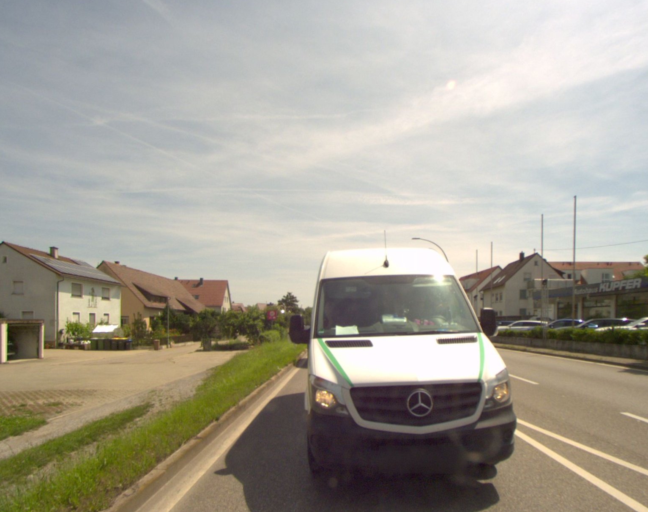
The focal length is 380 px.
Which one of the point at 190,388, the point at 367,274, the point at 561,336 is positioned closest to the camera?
the point at 367,274

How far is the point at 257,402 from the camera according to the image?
7.45 meters

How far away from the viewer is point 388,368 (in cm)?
334

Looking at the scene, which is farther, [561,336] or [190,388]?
[561,336]

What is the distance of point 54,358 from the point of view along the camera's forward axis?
2699 cm

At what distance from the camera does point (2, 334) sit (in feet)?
71.4

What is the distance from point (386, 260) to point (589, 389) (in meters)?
6.81

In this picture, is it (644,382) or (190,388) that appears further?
(190,388)

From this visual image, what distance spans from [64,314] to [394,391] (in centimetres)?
4085

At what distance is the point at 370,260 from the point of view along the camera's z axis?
504 centimetres

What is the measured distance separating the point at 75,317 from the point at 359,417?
4221cm

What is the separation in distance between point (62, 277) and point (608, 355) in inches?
1612

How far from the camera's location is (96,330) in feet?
120

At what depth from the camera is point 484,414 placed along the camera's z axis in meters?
2.96

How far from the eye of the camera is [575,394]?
25.1ft

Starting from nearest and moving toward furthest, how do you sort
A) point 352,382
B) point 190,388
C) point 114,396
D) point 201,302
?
point 352,382 → point 114,396 → point 190,388 → point 201,302

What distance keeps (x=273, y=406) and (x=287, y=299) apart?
6957 cm

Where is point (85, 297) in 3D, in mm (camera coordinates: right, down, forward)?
(-23338, 4286, 39083)

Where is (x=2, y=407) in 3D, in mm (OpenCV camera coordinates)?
(-8380, 3971, 9986)

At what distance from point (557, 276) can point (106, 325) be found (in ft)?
192

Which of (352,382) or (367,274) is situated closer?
(352,382)

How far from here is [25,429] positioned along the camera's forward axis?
7.51 meters

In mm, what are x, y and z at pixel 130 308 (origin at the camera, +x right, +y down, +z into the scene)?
(-25008, 6967, 51083)
